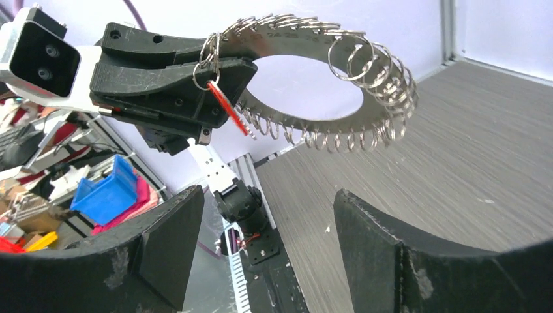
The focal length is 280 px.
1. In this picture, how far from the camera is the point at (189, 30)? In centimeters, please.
69.1 cm
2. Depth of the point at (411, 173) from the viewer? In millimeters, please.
608 mm
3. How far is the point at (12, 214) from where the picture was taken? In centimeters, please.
274.5 cm
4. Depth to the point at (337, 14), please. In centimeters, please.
75.8 cm
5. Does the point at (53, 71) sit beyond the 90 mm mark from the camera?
yep
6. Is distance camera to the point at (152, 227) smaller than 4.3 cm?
nope
